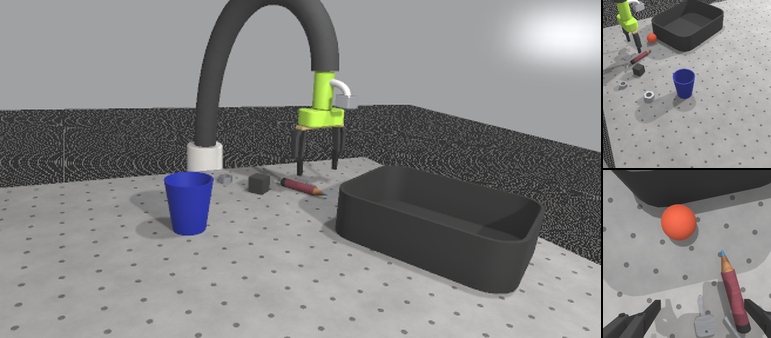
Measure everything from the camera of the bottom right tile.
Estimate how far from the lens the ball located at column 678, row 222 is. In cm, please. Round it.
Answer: Somewhere near 13cm.
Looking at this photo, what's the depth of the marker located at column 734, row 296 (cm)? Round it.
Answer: Roughly 15cm from the viewpoint.
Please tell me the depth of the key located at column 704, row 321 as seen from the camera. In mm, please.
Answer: The camera is 170mm from the key located at column 704, row 321.
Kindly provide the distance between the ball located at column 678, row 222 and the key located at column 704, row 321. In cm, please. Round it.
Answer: roughly 13cm
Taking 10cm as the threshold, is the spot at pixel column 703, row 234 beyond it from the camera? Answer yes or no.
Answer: Yes
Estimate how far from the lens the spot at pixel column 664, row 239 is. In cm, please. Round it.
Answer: I'd say 18cm.
